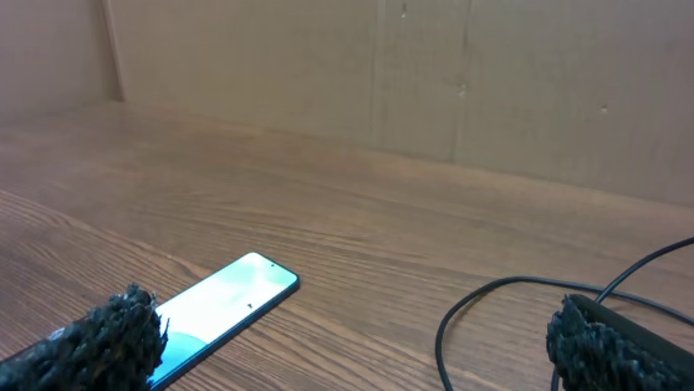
Give me the fingertip distance to the phone. Tell me briefly. Answer: 0.30 m.
